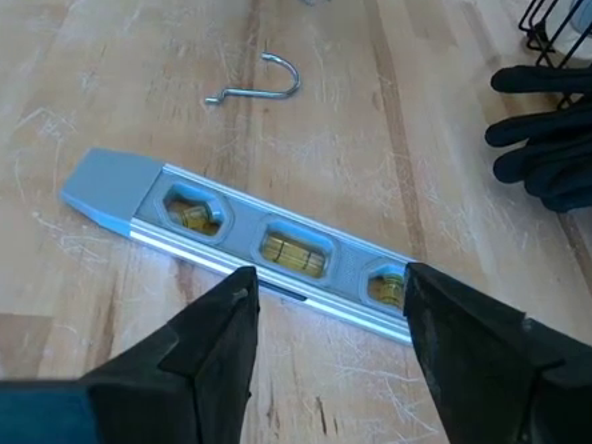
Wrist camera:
In 3D, how far are the fingertips from the small metal hook at pixel (275,95)?
I estimate 20.2 cm.
Is the silver level bar at pixel (251,242) on the left or right of the gripper as seen in the photo?
Left for the silver level bar at pixel (251,242).
What's the approach distance from the fingertips to the silver level bar at pixel (251,242)?
Around 9.3 cm to go.
